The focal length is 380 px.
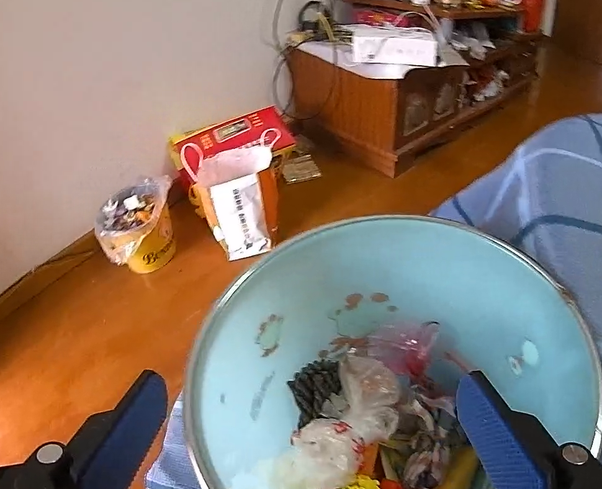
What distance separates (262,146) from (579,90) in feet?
8.085

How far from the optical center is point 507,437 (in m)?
0.069

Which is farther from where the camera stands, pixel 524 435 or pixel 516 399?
pixel 516 399

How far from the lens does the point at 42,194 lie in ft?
3.155

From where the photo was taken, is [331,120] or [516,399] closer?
[516,399]

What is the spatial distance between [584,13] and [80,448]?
4.254 m

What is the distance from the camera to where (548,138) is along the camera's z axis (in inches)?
12.38

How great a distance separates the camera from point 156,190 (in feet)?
3.371

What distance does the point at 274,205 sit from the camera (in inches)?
41.23

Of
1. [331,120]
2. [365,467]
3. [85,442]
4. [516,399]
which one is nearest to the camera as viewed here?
[85,442]

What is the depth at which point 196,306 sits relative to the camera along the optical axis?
97.1 cm

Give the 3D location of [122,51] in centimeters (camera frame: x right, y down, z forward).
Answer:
(-51.6, -56.7, 92.4)

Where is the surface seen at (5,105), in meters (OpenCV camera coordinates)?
(-0.800, -0.392, 0.758)

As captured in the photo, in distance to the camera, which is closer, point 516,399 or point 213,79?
point 516,399

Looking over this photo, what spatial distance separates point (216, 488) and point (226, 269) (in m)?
0.927

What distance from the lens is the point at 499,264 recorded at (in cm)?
21.8

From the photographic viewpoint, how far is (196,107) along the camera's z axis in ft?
3.879

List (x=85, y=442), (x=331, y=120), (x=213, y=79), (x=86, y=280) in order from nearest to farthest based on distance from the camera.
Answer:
(x=85, y=442)
(x=86, y=280)
(x=213, y=79)
(x=331, y=120)

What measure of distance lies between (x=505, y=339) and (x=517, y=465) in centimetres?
20.0

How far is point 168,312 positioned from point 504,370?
2.896 ft

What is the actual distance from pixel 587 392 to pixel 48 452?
0.220 m

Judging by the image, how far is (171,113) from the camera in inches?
44.64

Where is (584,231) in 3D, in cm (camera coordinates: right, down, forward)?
(20.0, -1.3, 21.8)
